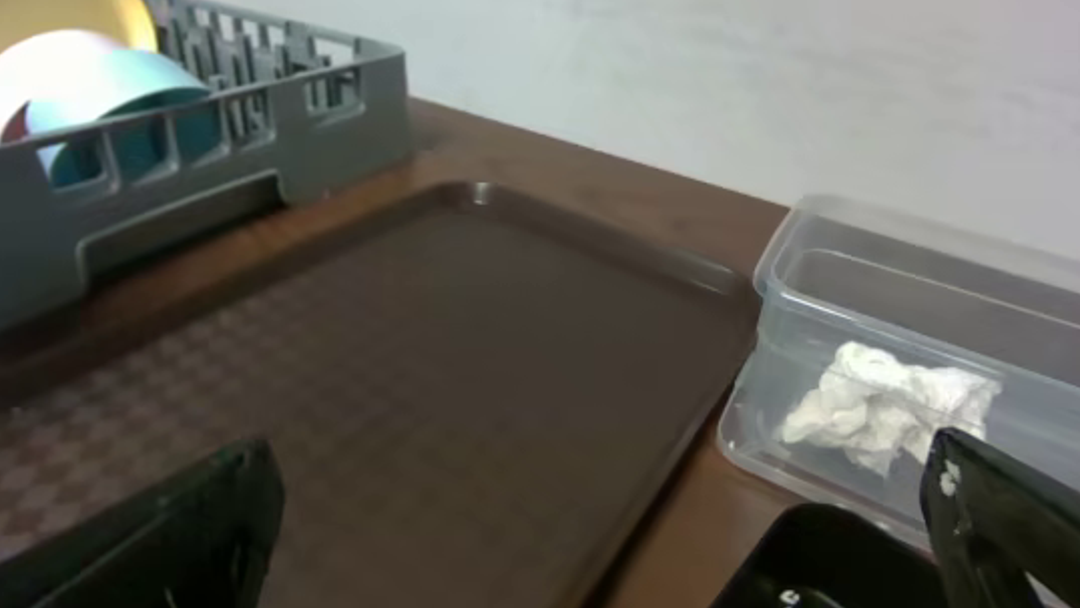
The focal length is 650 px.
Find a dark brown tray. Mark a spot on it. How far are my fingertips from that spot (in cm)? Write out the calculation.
Where the fingertips would meet: pixel (586, 491), depth ≈ 9.5 cm
Dark brown tray: pixel (476, 358), depth ≈ 37.9 cm
Ahead = object depth - fingertip depth = 37.9 - 9.5 = 28.4 cm
Right of the fingertips ≈ -6.5 cm
Down from the fingertips ≈ 2.7 cm
Total distance = √(ahead² + right² + down²) = √(28.4² + (-6.5)² + 2.7²) = 29.3 cm
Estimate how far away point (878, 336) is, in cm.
26.9
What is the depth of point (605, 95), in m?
0.66
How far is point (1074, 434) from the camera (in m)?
0.25
